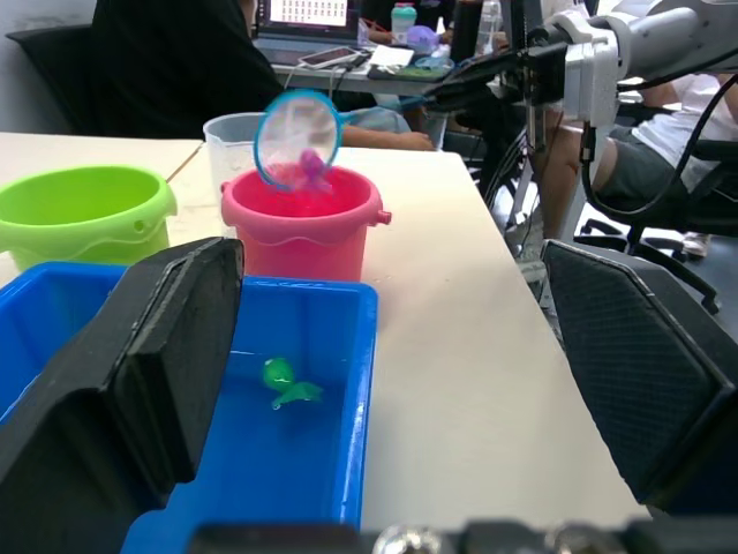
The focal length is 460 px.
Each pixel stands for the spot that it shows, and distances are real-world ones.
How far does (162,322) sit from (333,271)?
0.249m

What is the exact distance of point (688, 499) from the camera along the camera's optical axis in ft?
0.203

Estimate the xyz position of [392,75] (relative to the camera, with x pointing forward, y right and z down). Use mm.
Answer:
(1129, 70, -495)

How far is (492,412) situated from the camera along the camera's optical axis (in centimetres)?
28.4

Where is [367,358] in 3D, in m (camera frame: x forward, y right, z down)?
(0.211, 0.001, 0.040)

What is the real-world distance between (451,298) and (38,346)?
0.293 metres

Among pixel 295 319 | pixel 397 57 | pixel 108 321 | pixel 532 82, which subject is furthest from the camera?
pixel 397 57

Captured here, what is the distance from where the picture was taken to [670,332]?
61mm

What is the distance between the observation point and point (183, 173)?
586 mm

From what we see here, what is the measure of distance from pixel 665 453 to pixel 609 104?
0.316 metres

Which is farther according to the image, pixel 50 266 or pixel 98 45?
pixel 98 45

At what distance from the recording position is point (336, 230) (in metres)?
0.292

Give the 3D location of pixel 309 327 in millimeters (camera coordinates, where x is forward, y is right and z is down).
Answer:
(254, -31, 31)

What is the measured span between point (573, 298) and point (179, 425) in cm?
7.3

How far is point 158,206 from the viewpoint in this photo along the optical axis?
303 mm

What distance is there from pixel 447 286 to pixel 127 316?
14.06 inches

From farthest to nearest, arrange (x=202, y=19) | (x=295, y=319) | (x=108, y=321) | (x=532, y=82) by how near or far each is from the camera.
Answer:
(x=202, y=19) > (x=532, y=82) > (x=295, y=319) > (x=108, y=321)

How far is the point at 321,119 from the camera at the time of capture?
0.332 m

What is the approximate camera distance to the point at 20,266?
0.281 meters

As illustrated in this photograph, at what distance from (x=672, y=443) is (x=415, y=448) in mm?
208

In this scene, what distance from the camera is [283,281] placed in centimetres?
24.8

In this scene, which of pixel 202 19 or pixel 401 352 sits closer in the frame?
pixel 401 352

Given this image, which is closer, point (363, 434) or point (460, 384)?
point (363, 434)
